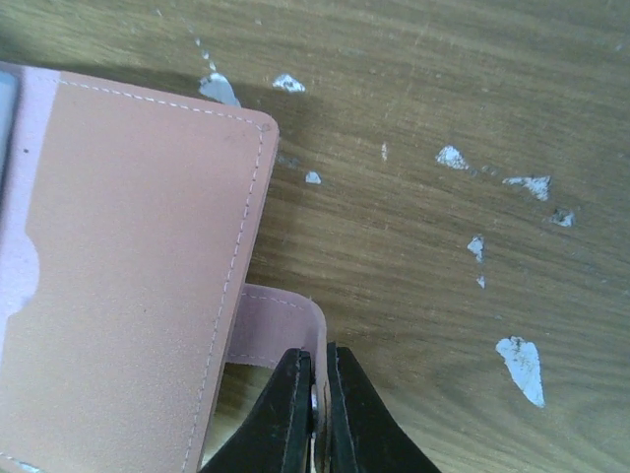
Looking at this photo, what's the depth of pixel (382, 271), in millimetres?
Pixel (382, 271) sits about 108 mm away.
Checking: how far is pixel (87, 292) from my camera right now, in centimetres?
That's 9.2 cm.
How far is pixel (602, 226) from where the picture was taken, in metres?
Around 0.107 m.
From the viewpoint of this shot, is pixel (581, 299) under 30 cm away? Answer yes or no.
Yes.
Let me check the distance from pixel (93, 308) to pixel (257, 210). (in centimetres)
Around 4.6 cm.
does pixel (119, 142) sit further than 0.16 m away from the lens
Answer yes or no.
No.
